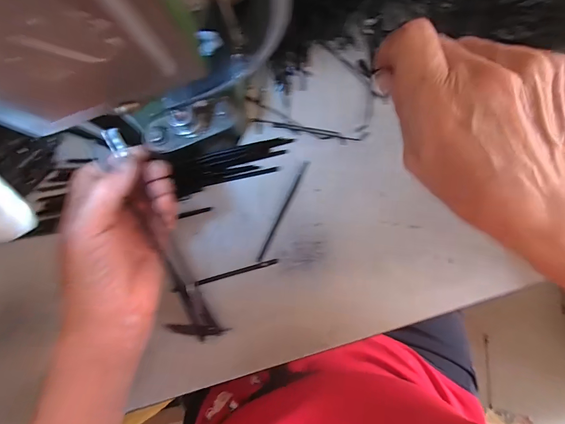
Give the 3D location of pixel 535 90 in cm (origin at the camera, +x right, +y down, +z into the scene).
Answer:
(11.1, -5.4, 14.6)

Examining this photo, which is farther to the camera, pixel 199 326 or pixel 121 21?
pixel 199 326

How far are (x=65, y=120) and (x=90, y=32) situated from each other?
0.189 ft

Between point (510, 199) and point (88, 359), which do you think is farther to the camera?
point (88, 359)

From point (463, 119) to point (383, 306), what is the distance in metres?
0.185

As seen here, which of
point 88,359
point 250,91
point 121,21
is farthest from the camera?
point 250,91

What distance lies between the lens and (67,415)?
21.4 cm

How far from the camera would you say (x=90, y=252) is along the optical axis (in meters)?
0.208

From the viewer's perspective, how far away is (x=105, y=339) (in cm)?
21.0

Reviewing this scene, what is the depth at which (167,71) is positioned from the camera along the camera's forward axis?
0.145 metres

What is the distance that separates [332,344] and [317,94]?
0.222 metres

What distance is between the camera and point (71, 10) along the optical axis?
0.322 ft

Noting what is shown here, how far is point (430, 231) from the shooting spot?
286 millimetres

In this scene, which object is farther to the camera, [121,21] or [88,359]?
[88,359]

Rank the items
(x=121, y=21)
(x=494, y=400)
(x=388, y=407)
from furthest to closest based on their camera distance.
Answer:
(x=494, y=400), (x=388, y=407), (x=121, y=21)

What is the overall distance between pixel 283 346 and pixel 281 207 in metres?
0.122

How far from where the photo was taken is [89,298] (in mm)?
204

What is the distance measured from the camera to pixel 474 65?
15.1 centimetres

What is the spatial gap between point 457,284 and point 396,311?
56 millimetres

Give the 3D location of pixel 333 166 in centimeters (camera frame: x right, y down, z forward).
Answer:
(4.6, -4.1, 29.9)

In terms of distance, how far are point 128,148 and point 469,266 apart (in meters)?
0.286

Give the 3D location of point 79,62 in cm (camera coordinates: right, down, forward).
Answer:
(-7.2, -5.3, 11.7)

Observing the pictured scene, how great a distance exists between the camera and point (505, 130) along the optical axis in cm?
14.9
